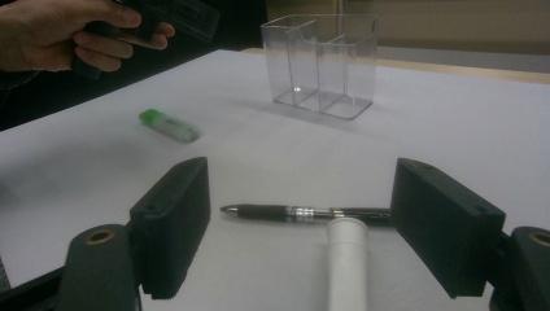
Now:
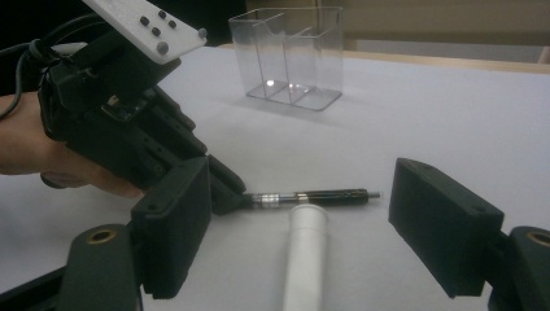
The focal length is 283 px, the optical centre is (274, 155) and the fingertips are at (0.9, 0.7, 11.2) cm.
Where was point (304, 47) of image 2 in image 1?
[337, 54]
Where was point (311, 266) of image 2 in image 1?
[356, 283]
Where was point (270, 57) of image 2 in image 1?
[301, 64]
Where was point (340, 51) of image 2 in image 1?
[373, 59]
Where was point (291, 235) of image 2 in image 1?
[330, 249]
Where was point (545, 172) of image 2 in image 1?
out of view
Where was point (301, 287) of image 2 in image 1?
[346, 302]
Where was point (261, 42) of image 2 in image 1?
[293, 48]
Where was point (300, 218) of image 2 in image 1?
[340, 232]
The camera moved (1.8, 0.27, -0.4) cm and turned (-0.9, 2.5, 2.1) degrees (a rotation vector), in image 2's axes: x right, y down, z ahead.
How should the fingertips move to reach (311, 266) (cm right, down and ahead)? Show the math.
Same point in image 1: (356, 283)
Lens distortion: small
Without the rotation = (356, 283) rotated by (0.9, -2.5, -2.1) degrees = (347, 273)
Disparity in x = 347 - 311 = 36 px
Pixels from centre = 347 - 274 = 73 px
Depth = (focal length * move right - pixels from centre * move ahead) / disparity = (283 * 1.8 - 73 * (-0.4)) / 36 = (509.4 - (-29.2)) / 36 = 538.6 / 36 = 15.0 cm
Right of the camera = (x - centre x) * depth / focal length = (311 - 274) * 15.0 / 283 = 2.0 cm
Down from the camera = (y - centre y) * depth / focal length = (266 - 155) * 15.0 / 283 = 5.9 cm
From the fingertips = (right, down, depth) - fingertips = (2.0, 5.9, 15.0) - (0.9, 0.7, 11.2) = (1.1, 5.2, 3.8) cm
Would closing now pinch that exact spot? no
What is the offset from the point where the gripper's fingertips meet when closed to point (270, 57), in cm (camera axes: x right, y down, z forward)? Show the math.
Same point in image 1: (301, 64)
Lens distortion: small
Without the rotation = (301, 64) rotated by (0.9, -2.5, -2.1) degrees = (285, 59)
Disparity in x = 285 - 270 = 15 px
Pixels from centre = 285 - 274 = 11 px
Depth = (focal length * move right - pixels from centre * move ahead) / disparity = (283 * 1.8 - 11 * (-0.4)) / 15 = (509.4 - (-4.4)) / 15 = 513.8 / 15 = 34.3 cm
Right of the camera = (x - centre x) * depth / focal length = (270 - 274) * 34.3 / 283 = -0.5 cm
Down from the camera = (y - centre y) * depth / focal length = (57 - 155) * 34.3 / 283 = -11.9 cm
From the fingertips = (right, down, depth) - fingertips = (-0.5, -11.9, 34.3) - (0.9, 0.7, 11.2) = (-1.4, -12.6, 23.1) cm
Would closing now pinch that exact spot? no
